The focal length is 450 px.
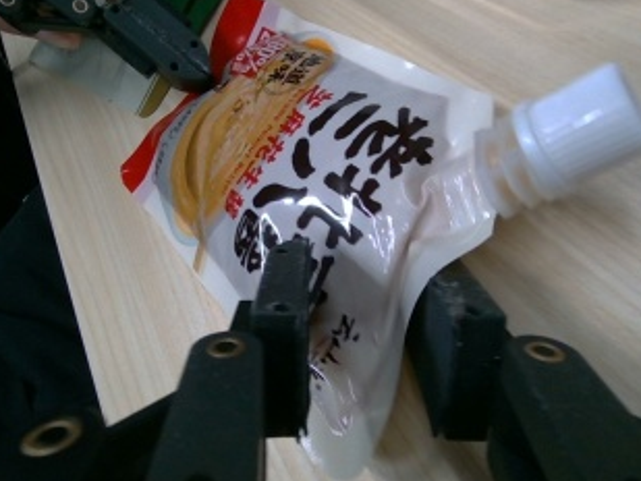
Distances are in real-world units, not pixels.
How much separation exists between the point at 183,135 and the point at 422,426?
121mm

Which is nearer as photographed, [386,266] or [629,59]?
[386,266]

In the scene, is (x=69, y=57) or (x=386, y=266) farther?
(x=69, y=57)

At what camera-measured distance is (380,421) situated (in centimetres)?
10.2

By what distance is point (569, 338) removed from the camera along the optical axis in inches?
3.67

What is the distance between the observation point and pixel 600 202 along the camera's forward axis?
0.326 ft

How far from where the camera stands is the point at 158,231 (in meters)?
0.17

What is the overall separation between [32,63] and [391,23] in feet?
0.89

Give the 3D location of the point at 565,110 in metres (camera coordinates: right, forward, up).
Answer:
(0.046, 0.085, 0.024)

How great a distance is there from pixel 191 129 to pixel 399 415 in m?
0.11

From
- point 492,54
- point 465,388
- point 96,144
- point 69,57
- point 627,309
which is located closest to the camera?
point 465,388

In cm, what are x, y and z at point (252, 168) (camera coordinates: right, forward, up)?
(-2.0, 12.9, 2.0)

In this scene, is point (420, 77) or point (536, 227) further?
point (420, 77)

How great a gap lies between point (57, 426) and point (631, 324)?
0.329ft

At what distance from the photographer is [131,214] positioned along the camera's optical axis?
18.4cm

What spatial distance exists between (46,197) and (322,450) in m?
0.20

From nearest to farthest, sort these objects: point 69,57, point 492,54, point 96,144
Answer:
point 492,54, point 96,144, point 69,57

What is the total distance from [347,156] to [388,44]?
5.7 centimetres

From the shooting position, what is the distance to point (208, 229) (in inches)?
5.43

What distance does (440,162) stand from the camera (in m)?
0.10

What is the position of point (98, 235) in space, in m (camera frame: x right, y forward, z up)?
(-0.095, 0.191, 0.002)

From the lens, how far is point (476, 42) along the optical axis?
131mm

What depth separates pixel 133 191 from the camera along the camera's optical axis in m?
0.19
